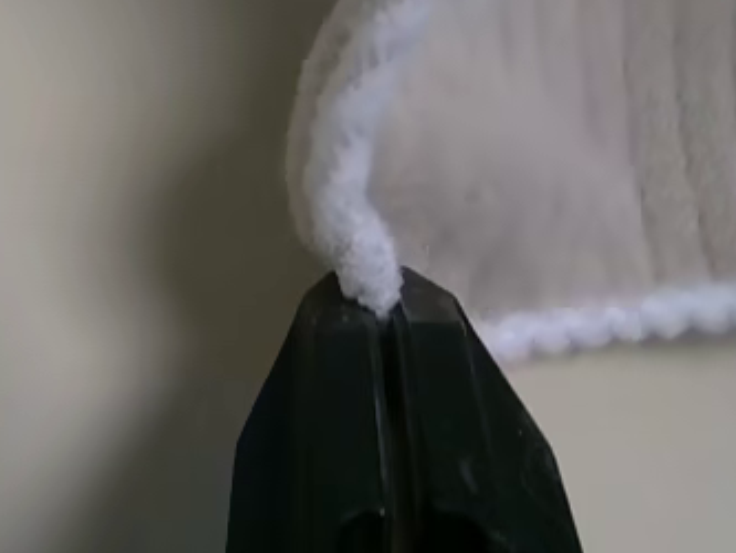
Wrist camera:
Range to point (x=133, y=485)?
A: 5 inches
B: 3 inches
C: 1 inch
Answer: A
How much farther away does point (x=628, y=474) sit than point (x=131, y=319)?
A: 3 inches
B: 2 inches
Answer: B
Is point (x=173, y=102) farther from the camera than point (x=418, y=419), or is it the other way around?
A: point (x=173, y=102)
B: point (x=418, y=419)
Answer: A
